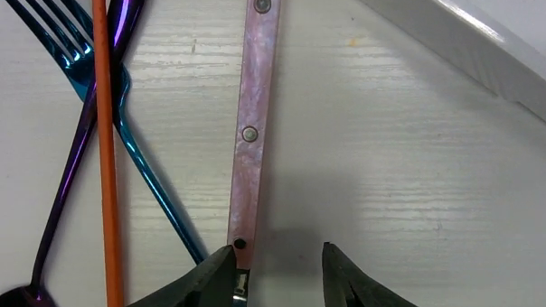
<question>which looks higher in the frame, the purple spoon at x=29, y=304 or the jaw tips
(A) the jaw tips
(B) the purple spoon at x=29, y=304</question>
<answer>(A) the jaw tips</answer>
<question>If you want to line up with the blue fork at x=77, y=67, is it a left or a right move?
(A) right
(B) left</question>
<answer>(B) left</answer>
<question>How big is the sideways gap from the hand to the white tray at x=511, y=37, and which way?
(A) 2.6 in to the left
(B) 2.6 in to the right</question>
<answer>(B) 2.6 in to the right</answer>
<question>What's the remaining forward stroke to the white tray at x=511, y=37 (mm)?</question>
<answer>16 mm.</answer>
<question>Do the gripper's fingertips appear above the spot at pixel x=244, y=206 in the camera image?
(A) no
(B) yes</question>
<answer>(A) no</answer>
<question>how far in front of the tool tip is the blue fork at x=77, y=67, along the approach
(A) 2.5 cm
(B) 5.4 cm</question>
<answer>(B) 5.4 cm</answer>
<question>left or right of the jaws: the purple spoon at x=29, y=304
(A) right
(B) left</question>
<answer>(B) left</answer>
